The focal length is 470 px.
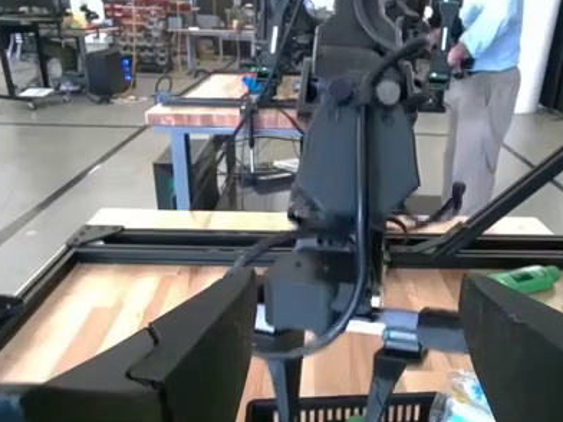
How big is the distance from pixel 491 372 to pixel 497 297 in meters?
0.015

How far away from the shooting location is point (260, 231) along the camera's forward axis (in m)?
0.717

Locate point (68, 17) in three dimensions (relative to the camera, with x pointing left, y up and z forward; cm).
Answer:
(215.6, 196.3, 490.9)

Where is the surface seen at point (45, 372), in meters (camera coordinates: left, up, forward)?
(0.228, -0.157, 0.464)

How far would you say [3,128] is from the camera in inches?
184.84

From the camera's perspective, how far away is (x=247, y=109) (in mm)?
1690

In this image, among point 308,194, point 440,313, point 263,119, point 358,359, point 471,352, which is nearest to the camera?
point 471,352

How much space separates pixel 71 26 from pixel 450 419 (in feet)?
18.123

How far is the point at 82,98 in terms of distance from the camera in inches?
215.18

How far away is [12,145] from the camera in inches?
169.68

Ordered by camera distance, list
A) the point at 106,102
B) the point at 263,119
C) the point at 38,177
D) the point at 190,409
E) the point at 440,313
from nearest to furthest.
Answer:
the point at 190,409
the point at 440,313
the point at 263,119
the point at 38,177
the point at 106,102

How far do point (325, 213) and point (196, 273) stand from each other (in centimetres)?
41.9

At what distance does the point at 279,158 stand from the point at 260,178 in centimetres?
60.7

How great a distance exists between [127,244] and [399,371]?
0.502 meters

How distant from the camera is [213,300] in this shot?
0.089 m

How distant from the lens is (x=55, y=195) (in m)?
3.243

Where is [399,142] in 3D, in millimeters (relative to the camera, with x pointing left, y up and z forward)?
(-62, 35, 238)

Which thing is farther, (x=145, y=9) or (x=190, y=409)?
(x=145, y=9)

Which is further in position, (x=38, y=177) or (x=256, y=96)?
(x=38, y=177)

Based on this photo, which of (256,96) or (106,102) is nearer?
(256,96)

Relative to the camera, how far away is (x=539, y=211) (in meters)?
2.825

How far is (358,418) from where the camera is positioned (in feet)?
1.127

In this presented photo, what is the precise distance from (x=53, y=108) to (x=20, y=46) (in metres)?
0.673
